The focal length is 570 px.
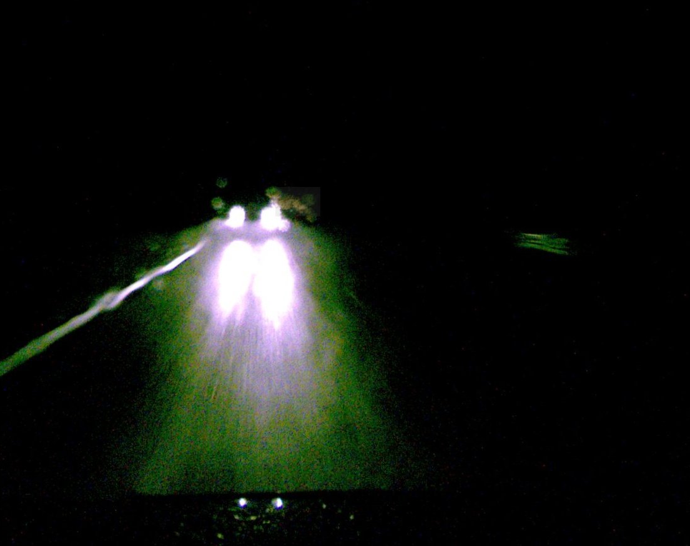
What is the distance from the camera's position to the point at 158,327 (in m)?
7.55

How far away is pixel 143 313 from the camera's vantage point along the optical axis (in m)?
8.47

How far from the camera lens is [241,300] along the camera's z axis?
9479mm

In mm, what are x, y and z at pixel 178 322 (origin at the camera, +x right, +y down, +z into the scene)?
(-2310, 706, 7843)

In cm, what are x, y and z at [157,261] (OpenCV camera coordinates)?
(-477, -25, 1409)

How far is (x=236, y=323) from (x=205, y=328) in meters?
0.47

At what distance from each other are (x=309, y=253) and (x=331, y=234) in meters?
7.94

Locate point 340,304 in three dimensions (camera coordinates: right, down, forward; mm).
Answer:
(-88, 515, 9471)

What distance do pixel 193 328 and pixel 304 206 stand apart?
5788 centimetres

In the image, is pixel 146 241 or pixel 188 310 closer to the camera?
pixel 188 310

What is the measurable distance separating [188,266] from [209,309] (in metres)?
5.89

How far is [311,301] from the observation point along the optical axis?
9.79 metres

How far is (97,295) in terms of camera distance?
29.7 feet

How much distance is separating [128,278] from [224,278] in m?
2.03

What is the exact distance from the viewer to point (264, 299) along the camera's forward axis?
32.1ft

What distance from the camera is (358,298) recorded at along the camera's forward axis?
10.0 metres

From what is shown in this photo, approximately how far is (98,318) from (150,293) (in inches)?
99.5

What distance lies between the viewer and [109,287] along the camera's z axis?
9.75 m

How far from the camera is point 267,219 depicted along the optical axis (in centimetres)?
2602
